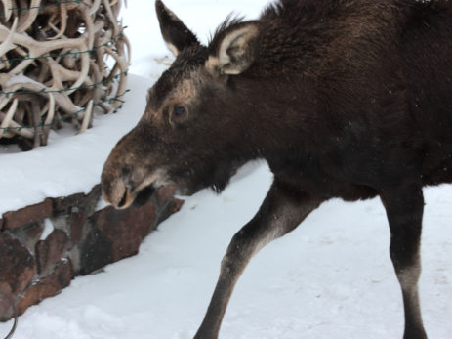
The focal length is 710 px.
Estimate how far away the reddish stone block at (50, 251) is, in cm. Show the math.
Edge pixels: (68, 237), (36, 270)
Real size ≈ 29.4 cm
Size in pixels = √((68 − 36)² + (270 − 237)²) = 46 px
Distance from the camera = focal length × real size / size in pixels = 710 × 29.4 / 46 = 453.8 cm
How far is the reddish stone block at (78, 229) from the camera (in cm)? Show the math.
Edge pixels: (80, 211), (71, 248)
Real size ≈ 25.8 cm
Size in pixels = √((80 − 71)² + (248 − 211)²) = 38 px
Distance from the camera = focal length × real size / size in pixels = 710 × 25.8 / 38 = 482.1 cm
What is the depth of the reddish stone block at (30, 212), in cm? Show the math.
Edge pixels: (3, 223), (52, 206)
Real size ≈ 32.4 cm
Size in pixels = √((52 − 3)² + (223 − 206)²) = 52 px
Distance from the camera = focal length × real size / size in pixels = 710 × 32.4 / 52 = 442.4 cm
